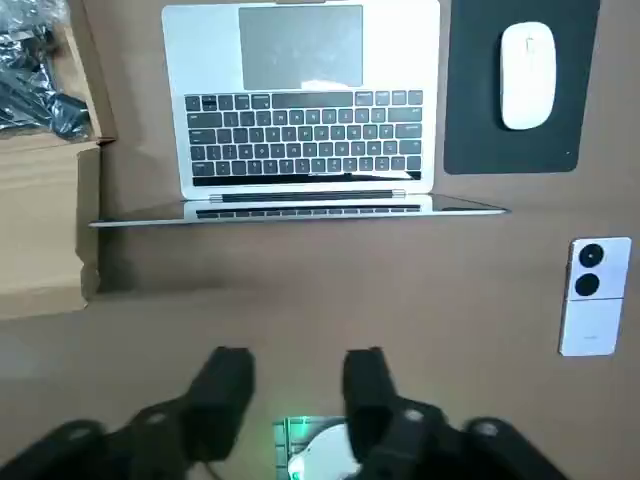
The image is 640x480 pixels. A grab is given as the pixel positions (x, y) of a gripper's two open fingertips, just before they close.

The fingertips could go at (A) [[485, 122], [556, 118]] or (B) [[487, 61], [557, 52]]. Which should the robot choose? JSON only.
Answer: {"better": "B", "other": "off_balance"}

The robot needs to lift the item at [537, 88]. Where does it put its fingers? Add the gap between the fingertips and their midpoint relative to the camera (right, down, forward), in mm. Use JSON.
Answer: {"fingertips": [[486, 74], [558, 69]], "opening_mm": 83, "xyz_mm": [227, -196, 436]}

